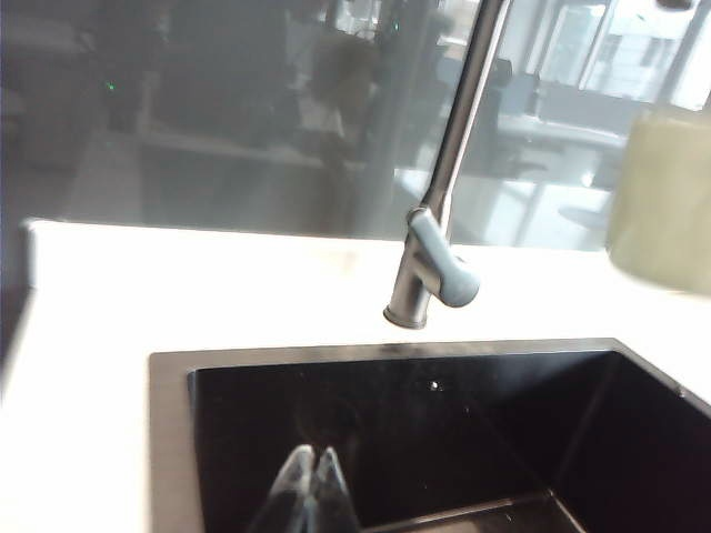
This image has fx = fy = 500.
Query: What depth does the camera see the point at (x=161, y=363) at in cm? Reply in plain English.
Result: That's 36.1 cm.
Query: please estimate depth for the sink at pixel (x=422, y=434)
I need it in cm. Reply in plain English.
Result: Somewhere near 48.4 cm.
Query: Estimate the camera's range to the point at (x=147, y=218). I need it in cm. Reply in plain English.
Result: It's about 48.3 cm away.
Query: What's the depth of the faucet at pixel (x=439, y=245) in this frame in cm? Reply in plain English.
Result: 41.3 cm from the camera.
